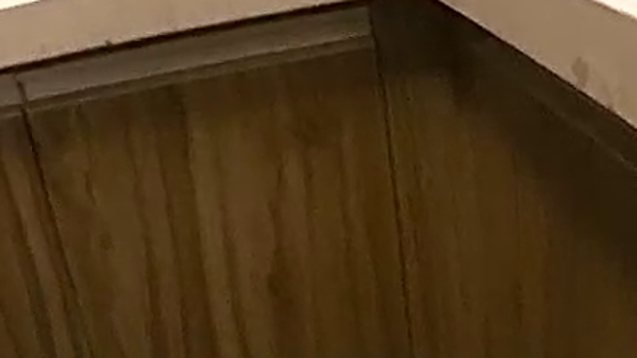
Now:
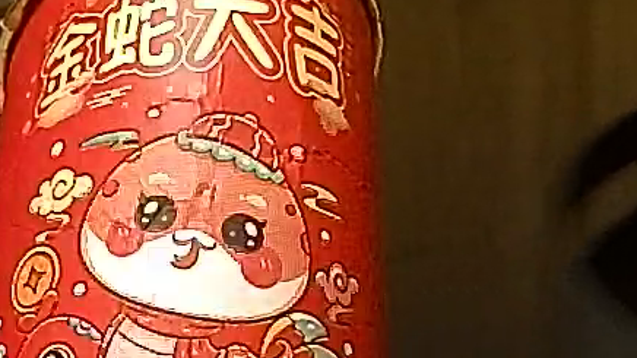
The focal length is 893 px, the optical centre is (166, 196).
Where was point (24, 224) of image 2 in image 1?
moved
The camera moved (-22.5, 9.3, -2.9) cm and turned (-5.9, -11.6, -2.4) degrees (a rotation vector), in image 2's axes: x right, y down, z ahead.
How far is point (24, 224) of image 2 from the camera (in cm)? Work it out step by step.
In image 1: it moved, so can't triangulate
Estimated depth ≈ 10.0 cm
